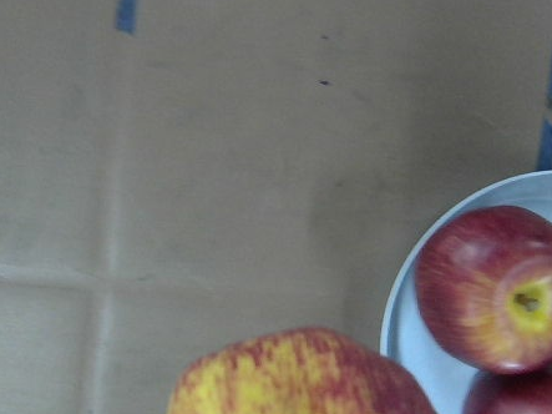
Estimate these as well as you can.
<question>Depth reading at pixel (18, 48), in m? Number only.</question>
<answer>0.298</answer>
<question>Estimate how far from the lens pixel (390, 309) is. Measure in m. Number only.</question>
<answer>0.304</answer>
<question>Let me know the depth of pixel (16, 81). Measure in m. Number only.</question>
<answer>0.299</answer>
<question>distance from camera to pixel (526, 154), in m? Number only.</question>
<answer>0.322</answer>
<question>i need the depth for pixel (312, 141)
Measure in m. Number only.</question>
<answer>0.313</answer>
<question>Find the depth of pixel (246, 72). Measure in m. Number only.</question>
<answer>0.308</answer>
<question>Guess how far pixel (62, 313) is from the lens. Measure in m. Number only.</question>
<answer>0.307</answer>
